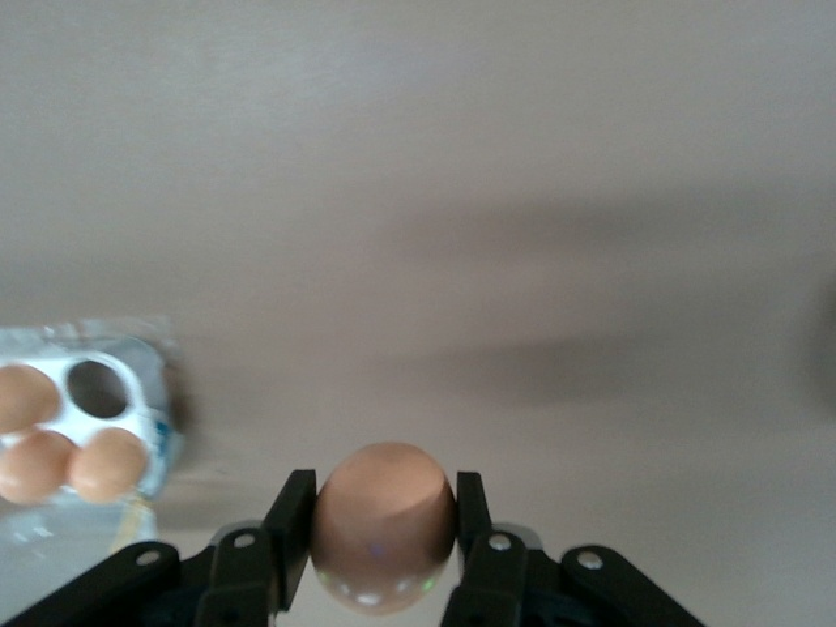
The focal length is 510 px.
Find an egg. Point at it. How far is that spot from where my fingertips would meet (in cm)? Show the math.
Where the fingertips would meet: pixel (387, 499), depth ≈ 16.4 cm
Egg: pixel (33, 466), depth ≈ 29.2 cm
Ahead = object depth - fingertip depth = 29.2 - 16.4 = 12.8 cm
Right of the fingertips ≈ -21.5 cm
Down from the fingertips ≈ 2.9 cm
Distance = √(ahead² + right² + down²) = √(12.8² + (-21.5)² + 2.9²) = 25.2 cm
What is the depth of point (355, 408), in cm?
33.3
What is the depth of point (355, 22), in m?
0.26
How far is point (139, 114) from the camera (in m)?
0.28
